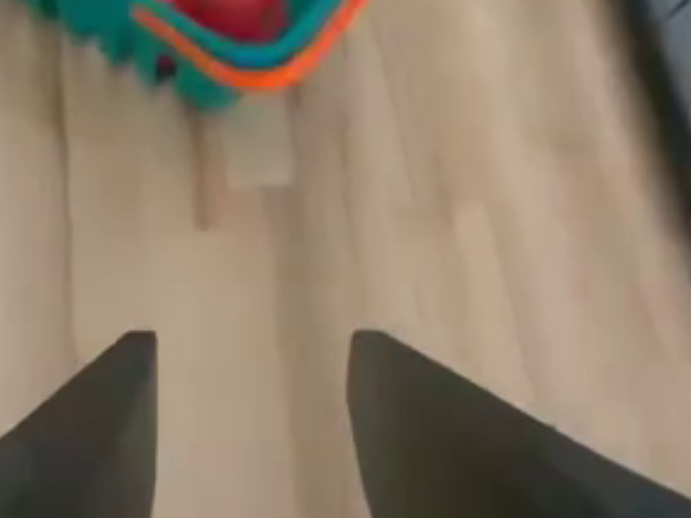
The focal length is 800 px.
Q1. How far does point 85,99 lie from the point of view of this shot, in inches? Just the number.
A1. 17.6

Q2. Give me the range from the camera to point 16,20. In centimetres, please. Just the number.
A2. 44.6

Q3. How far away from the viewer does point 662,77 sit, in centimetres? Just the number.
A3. 56.8

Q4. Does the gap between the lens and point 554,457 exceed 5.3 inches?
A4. no

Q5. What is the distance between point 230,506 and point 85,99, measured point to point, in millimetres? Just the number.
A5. 241

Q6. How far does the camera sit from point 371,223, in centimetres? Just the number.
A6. 48.2

